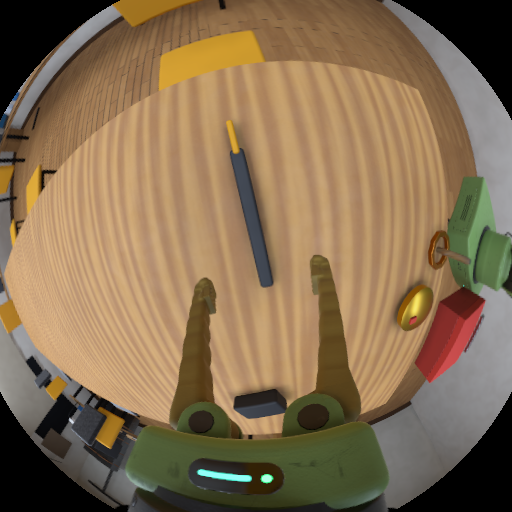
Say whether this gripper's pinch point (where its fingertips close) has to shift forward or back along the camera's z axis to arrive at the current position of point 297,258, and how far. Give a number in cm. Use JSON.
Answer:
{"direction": "forward", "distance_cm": 10.1}

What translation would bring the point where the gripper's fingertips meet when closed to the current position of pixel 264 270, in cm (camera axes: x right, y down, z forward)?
(0.7, 0.0, 9.3)

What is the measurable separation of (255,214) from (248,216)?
0.01m

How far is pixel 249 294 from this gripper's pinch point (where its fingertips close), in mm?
130

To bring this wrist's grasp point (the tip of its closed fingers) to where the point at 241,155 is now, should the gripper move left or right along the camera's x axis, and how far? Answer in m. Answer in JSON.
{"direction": "left", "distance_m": 0.026}

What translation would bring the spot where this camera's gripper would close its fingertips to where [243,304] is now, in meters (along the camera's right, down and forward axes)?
(-0.027, 0.064, 0.127)

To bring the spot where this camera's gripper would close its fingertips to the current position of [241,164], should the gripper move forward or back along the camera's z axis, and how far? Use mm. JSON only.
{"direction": "forward", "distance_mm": 52}

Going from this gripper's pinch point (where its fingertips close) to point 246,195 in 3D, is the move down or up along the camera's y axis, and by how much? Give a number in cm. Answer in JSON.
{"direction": "up", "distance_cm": 10.7}

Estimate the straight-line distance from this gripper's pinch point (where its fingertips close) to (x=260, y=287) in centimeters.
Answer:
12.1

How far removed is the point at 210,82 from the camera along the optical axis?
0.19 meters

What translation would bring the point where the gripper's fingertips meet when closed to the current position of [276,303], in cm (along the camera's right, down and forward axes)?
(3.0, 6.1, 12.4)

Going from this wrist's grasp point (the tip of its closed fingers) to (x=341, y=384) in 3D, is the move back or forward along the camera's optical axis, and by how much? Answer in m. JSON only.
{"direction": "back", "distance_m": 0.130}

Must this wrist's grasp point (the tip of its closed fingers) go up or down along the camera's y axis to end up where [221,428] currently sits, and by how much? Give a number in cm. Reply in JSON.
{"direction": "down", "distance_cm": 3.1}

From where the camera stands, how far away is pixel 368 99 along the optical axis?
18.5 centimetres

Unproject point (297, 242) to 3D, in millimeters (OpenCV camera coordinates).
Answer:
(65, -21, 267)

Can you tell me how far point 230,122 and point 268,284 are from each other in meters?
0.26

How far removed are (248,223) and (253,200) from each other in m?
0.03

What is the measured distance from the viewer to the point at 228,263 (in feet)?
0.92

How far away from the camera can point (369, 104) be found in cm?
18.9

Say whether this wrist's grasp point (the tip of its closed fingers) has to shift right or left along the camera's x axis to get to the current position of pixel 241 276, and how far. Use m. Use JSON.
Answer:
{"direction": "left", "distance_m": 0.029}
